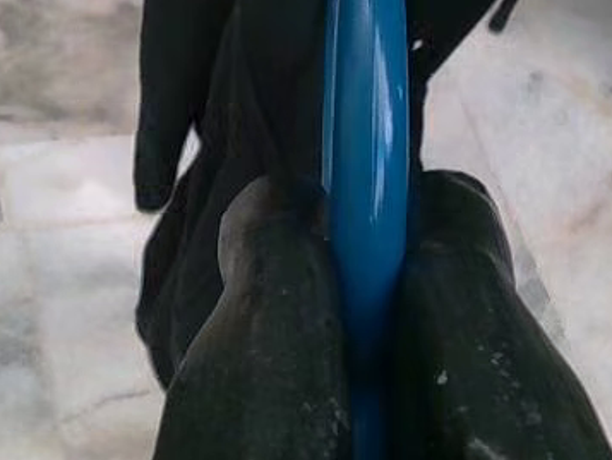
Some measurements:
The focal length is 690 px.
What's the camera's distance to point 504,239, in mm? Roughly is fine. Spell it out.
Eighty-nine millimetres.
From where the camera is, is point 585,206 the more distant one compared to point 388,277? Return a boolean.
True
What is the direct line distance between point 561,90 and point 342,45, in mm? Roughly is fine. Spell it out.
Nine hundred sixty-nine millimetres.
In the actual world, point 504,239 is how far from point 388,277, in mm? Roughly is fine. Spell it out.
Twenty-one millimetres.
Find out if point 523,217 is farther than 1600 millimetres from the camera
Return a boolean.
False
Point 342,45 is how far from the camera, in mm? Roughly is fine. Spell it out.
Eighty-three millimetres.
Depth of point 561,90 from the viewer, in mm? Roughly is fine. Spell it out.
Nine hundred sixty-five millimetres.
